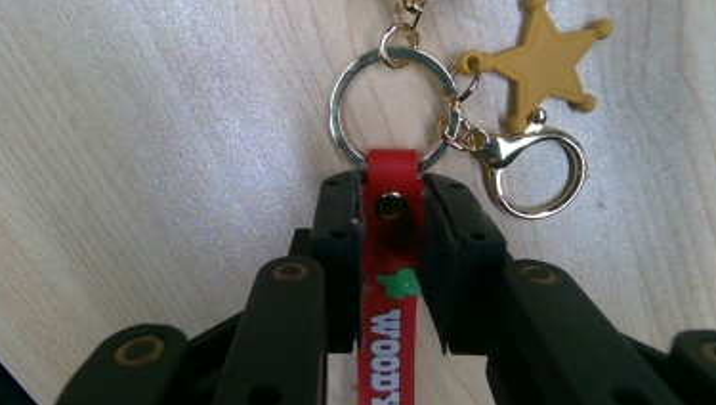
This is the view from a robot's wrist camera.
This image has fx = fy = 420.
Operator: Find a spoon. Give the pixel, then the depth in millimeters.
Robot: I can't spot any spoon.
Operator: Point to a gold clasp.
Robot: [535, 172]
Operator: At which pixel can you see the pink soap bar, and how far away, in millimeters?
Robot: I don't see any pink soap bar in this image.
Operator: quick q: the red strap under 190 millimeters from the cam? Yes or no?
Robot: Yes
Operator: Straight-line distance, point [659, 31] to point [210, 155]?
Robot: That's roughly 108 millimeters.
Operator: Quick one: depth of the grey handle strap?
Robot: The camera can't see the grey handle strap from here.
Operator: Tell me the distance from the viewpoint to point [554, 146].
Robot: 102 millimeters or so.
